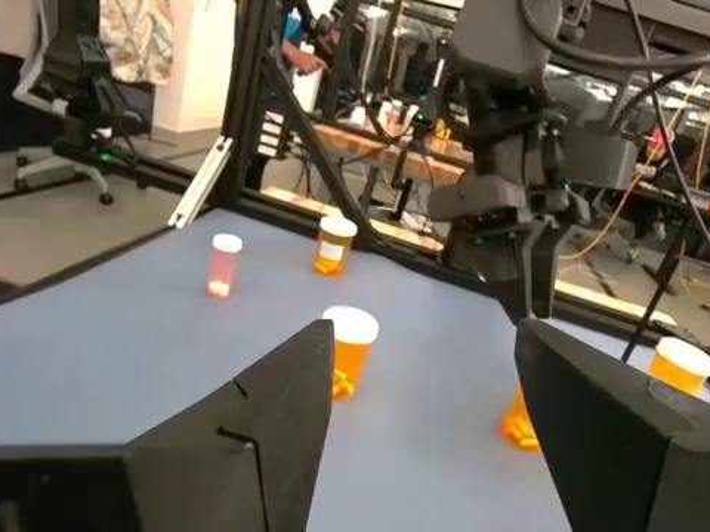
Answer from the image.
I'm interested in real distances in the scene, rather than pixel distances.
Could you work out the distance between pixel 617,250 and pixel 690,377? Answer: 3889 millimetres
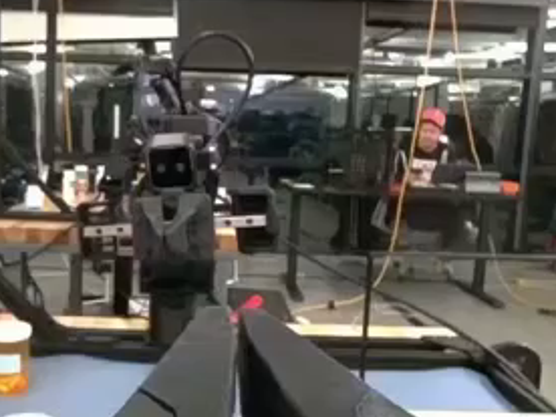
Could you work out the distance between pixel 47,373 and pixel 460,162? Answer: 4164 millimetres
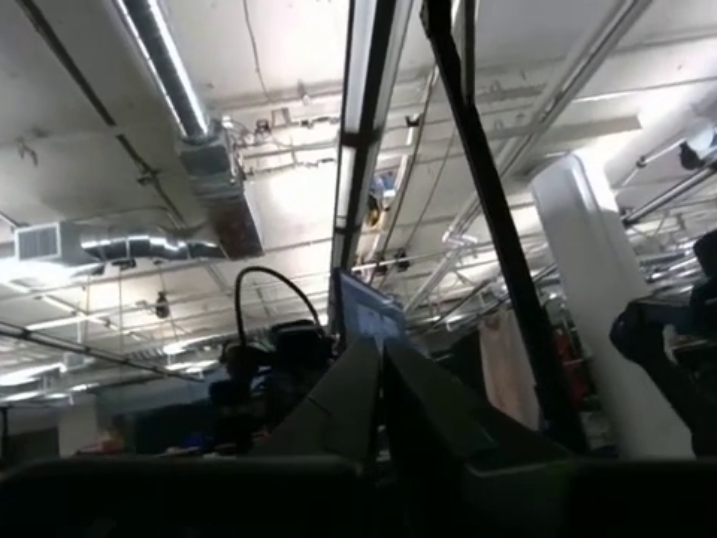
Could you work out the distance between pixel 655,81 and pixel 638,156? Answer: 921 millimetres
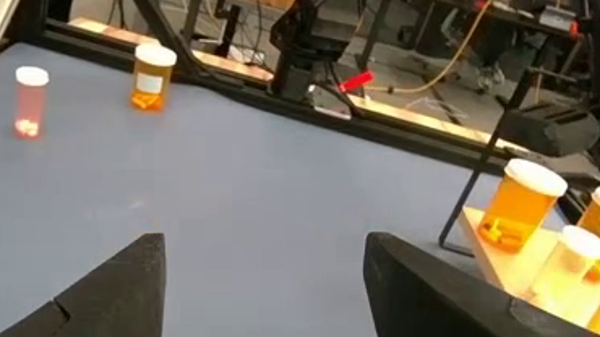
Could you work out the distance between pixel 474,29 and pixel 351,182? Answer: 3280 millimetres
